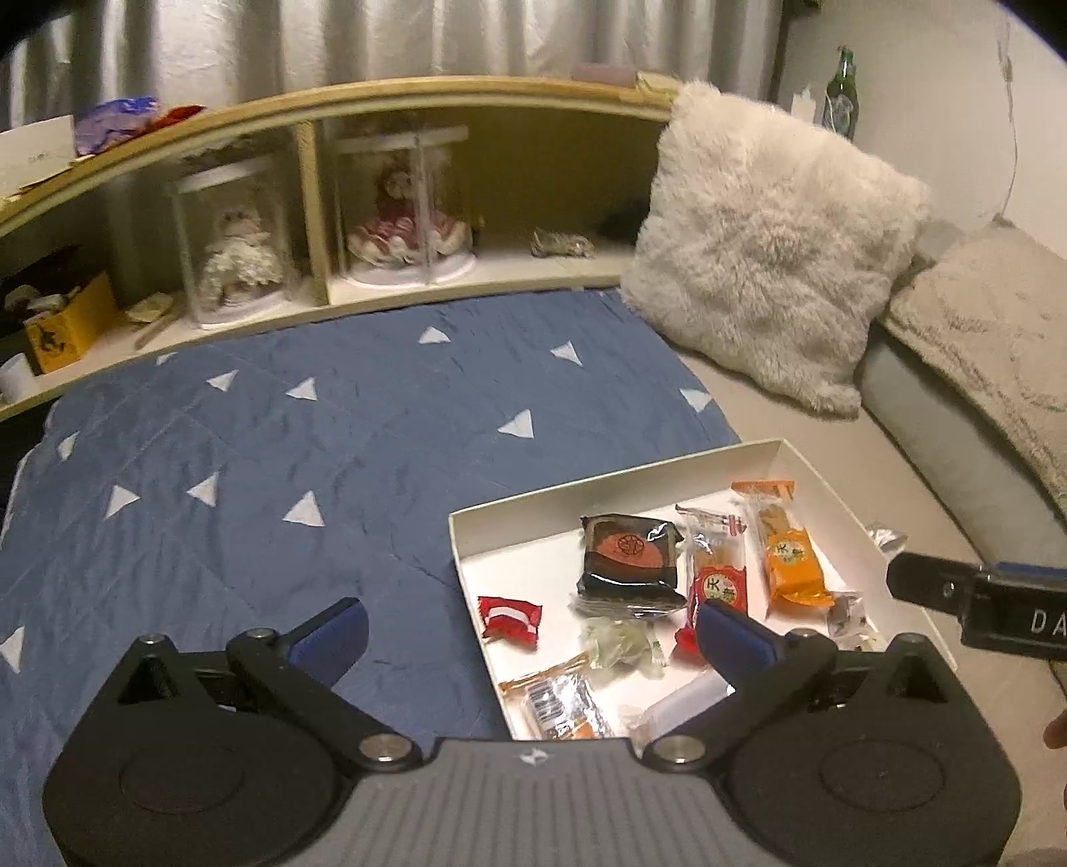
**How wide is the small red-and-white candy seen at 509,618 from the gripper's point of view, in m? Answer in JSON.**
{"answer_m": 0.028}

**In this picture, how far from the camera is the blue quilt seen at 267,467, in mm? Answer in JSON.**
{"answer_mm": 407}

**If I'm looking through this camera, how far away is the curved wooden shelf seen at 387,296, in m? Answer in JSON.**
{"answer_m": 0.596}

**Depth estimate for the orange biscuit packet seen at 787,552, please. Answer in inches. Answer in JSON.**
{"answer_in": 14.1}

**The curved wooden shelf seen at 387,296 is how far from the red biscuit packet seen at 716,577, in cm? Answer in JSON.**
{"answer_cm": 51.7}

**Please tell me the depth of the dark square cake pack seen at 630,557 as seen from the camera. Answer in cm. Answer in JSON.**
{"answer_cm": 34.6}

